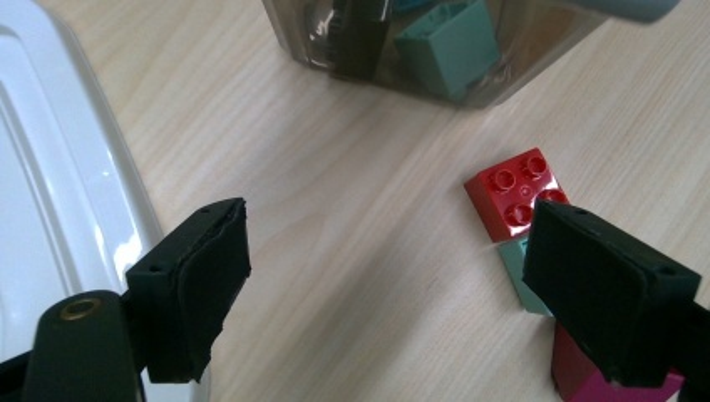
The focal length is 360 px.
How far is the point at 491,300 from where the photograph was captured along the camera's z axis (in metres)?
0.166

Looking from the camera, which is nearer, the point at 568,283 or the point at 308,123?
the point at 568,283

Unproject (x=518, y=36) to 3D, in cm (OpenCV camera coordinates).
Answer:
(5.5, -5.6, 12.2)

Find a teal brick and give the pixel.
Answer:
[518, 283]

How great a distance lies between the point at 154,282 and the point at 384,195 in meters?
0.123

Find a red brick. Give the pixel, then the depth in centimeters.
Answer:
(516, 193), 15.8 centimeters

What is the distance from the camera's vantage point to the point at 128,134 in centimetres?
17.6

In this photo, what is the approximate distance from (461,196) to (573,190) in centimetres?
5.7

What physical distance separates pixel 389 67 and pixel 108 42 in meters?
0.147

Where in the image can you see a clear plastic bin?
(436, 51)

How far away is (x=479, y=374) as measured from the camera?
0.521 ft

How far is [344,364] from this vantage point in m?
0.157

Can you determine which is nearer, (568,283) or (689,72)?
(568,283)

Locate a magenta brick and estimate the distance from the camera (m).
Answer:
(586, 377), 0.139 m

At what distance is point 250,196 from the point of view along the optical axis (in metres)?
0.172

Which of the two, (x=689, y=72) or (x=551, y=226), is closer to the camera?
(x=551, y=226)

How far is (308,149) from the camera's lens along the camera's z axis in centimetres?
17.8

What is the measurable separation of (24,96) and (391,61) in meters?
0.173

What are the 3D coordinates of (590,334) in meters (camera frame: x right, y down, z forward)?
(0.049, 0.028, 0.075)

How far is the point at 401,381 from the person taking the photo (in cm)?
15.7

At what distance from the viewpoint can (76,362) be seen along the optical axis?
0.050m
